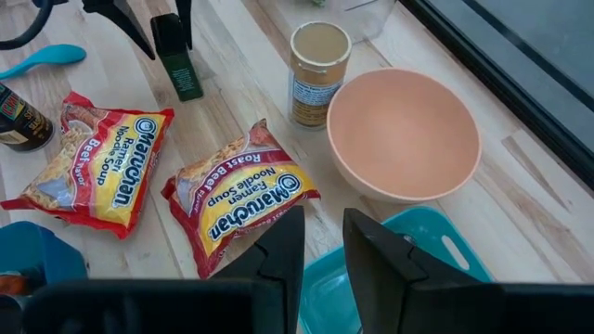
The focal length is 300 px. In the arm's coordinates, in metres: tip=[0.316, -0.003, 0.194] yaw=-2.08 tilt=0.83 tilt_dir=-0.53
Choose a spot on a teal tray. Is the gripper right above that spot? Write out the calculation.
Teal tray: pixel (329, 315)
Spot straight below the gripper: (301, 284)
Offset right in the image ≈ 0.025 m
Offset up in the image ≈ -0.028 m
Image right, in the arm's axes = (cos(yaw), sin(yaw)) = (cos(-2.08), sin(-2.08)) = (-0.487, -0.873)
Image up, in the arm's axes = (-sin(yaw), cos(yaw)) = (0.873, -0.487)
Move = offset right × image right + offset up × image up = 0.025 × (-0.487, -0.873) + (-0.028) × (0.873, -0.487) = (-0.037, -0.008) m
Target = tip + move = (0.316, -0.003) + (-0.037, -0.008) = (0.279, -0.011) m
Length of the move = √((-0.037)² + (-0.008)²) = 0.038 m
Lined up (within 0.02 m)? 0.038 ≥ 0.02, so no
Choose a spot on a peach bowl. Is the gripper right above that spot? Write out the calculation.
Peach bowl: pixel (403, 133)
Spot straight below the gripper: (301, 284)
Offset right in the image ≈ 0.117 m
Offset up in the image ≈ 0.164 m
Image right, in the arm's axes = (cos(yaw), sin(yaw)) = (cos(-2.08), sin(-2.08)) = (-0.487, -0.873)
Image up, in the arm's axes = (-sin(yaw), cos(yaw)) = (0.873, -0.487)
Move = offset right × image right + offset up × image up = 0.117 × (-0.487, -0.873) + 0.164 × (0.873, -0.487) = (0.086, -0.182) m
Target = tip + move = (0.316, -0.003) + (0.086, -0.182) = (0.402, -0.185) m
Length of the move = √(0.086² + (-0.182)²) = 0.201 m
Lined up (within 0.02 m)? 0.201 ≥ 0.02, so no
